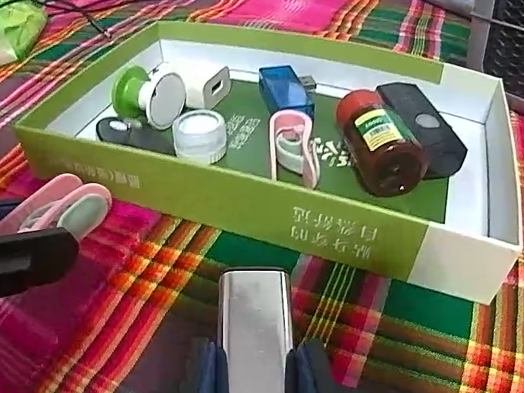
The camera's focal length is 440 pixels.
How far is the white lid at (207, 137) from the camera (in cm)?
22.0
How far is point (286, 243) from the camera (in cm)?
18.3
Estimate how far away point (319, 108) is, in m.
0.257
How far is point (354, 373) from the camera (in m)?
0.146
